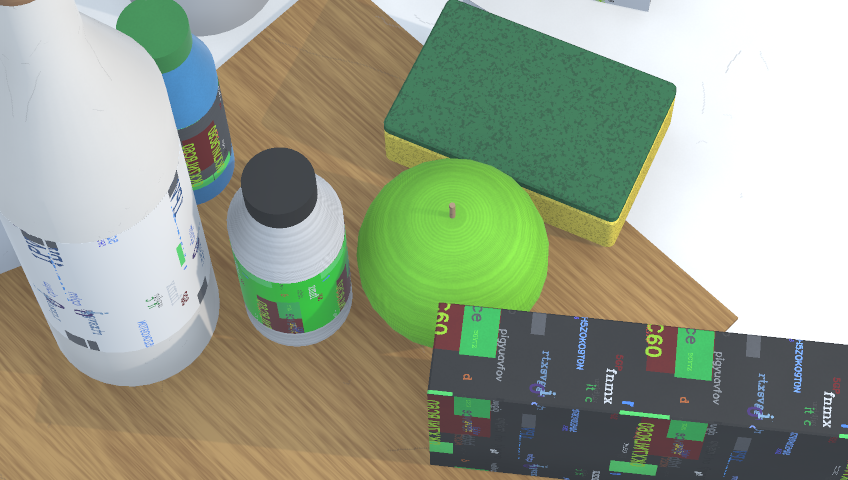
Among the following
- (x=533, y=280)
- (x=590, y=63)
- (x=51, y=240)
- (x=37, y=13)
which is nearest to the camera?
(x=37, y=13)

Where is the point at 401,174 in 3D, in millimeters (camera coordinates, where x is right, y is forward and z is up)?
(-10, 921, 28)

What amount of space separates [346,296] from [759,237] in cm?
19.1

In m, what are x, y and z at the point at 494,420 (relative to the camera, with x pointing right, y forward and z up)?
(0.029, 0.866, -0.073)

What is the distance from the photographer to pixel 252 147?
994mm

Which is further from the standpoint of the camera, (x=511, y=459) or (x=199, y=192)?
(x=199, y=192)

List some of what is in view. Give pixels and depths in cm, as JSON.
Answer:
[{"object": "sponge", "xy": [533, 117], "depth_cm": 96.0}]

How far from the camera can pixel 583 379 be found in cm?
84.8

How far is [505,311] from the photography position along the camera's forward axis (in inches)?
33.90

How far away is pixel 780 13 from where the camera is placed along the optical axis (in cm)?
102.2

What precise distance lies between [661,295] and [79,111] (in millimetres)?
315

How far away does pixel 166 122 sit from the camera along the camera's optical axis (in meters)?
0.79

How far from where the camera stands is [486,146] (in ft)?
3.13

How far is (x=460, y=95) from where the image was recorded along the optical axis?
0.96 m

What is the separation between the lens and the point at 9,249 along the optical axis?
0.95m

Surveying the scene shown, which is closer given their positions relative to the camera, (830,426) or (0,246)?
(830,426)

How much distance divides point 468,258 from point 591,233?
93mm

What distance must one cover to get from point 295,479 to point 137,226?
16.5 cm
